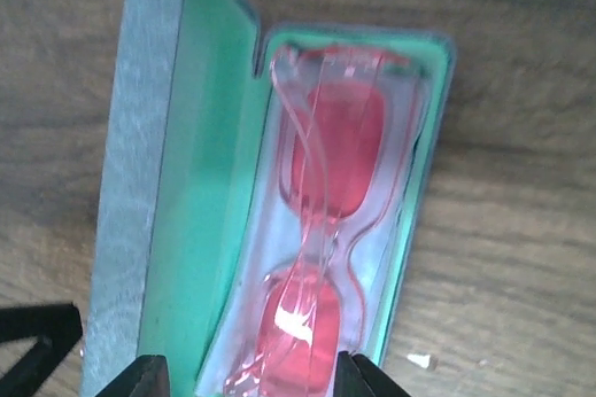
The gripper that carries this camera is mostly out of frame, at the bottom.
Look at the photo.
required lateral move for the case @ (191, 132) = left
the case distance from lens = 12.8 centimeters
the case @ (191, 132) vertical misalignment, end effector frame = up by 4.0 centimeters
